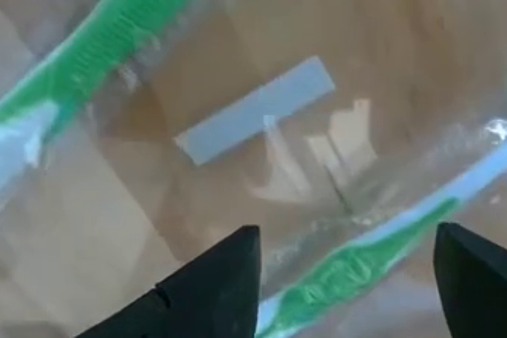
Q1. how far do the fingers have to go forward to get to the toothbrush at (144, 0)
A1. 0.7 cm

Q2. how far left or right do the fingers have to go to be in line with the toothbrush at (144, 0)
A2. left: 4.4 cm

Q3. Am I supposed to move up or down in my camera frame to point at the toothbrush at (144, 0)?
A3. up

